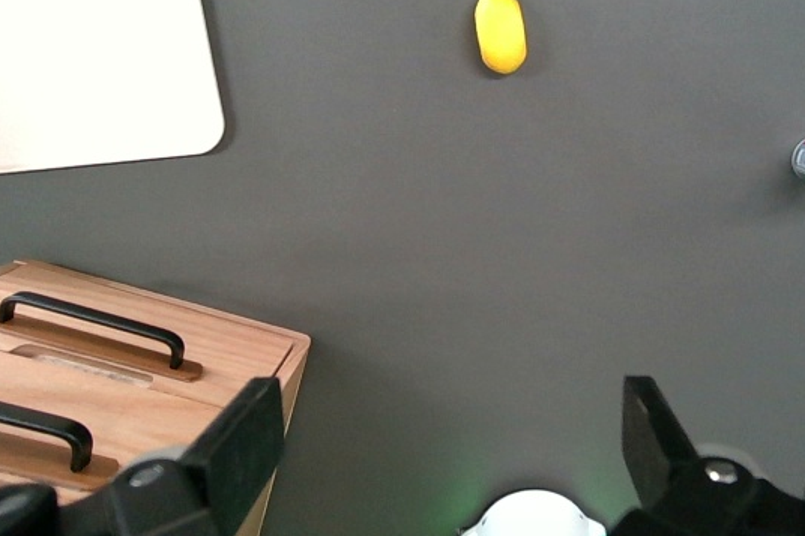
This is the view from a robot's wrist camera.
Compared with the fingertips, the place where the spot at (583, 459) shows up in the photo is lower.
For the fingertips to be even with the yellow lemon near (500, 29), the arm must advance 42.1 cm.
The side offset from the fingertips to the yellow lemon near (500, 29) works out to 2.4 cm to the right.
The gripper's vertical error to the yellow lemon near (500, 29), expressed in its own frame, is 15.3 cm up.
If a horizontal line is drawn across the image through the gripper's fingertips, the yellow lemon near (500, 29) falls above it.
